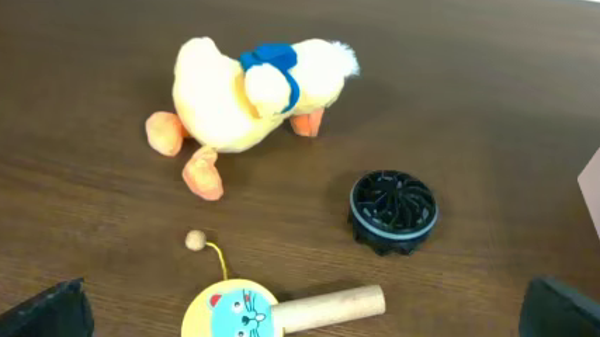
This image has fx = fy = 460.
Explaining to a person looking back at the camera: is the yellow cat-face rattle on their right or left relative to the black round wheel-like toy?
right
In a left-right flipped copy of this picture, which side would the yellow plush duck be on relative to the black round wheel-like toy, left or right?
right
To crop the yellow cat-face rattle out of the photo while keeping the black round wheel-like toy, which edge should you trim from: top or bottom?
bottom
